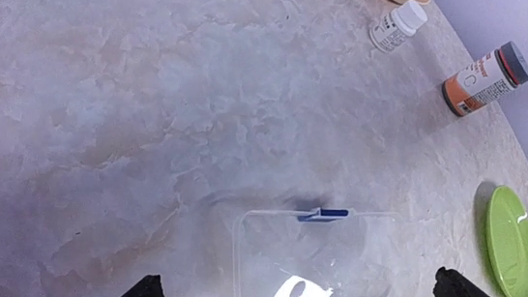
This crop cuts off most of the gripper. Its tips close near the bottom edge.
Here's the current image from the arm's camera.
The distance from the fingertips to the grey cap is 35.9 cm.
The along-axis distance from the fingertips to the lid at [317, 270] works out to 7.4 cm.
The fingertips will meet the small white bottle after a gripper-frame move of 10.4 cm to the right, 3.5 cm up and 27.2 cm forward.
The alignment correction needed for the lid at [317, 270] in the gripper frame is 1.2 cm to the right and 7.8 cm down.
